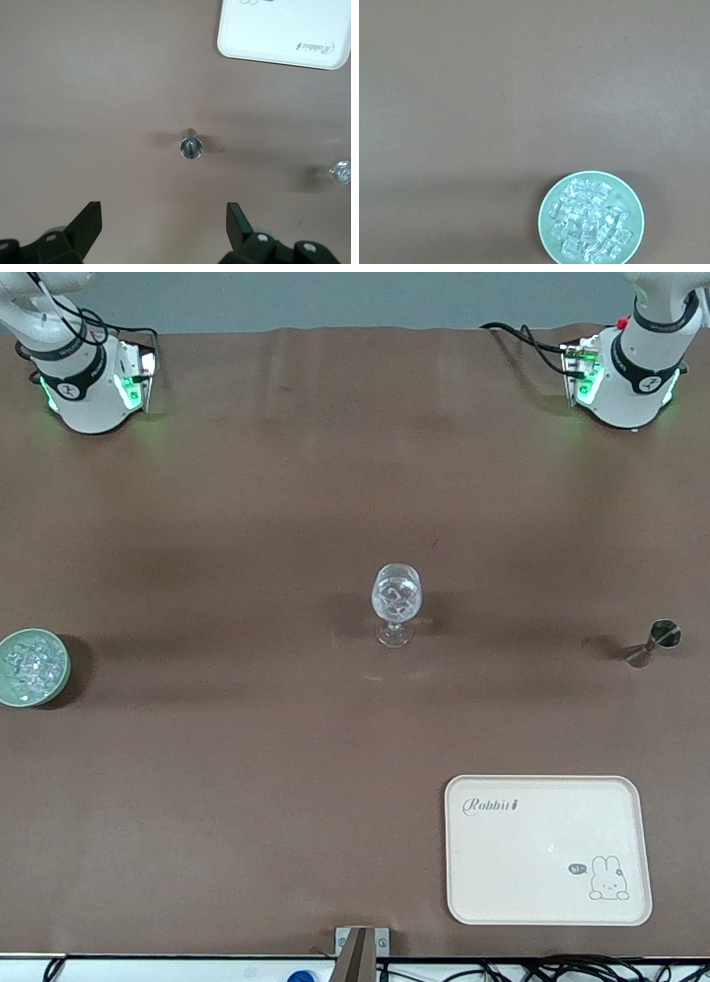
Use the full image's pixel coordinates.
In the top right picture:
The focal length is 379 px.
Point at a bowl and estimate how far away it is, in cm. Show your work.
Pixel: (545, 225)
Edge pixels: (538, 222), (644, 222)
Apparent size = 644 - 538 = 106 px
Actual size ≈ 13.8 cm
Distance = focal length * actual size / apparent size = 379 * 13.8 / 106 = 49.3 cm
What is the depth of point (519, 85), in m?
0.515
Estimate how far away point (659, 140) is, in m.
0.520
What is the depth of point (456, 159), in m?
0.527
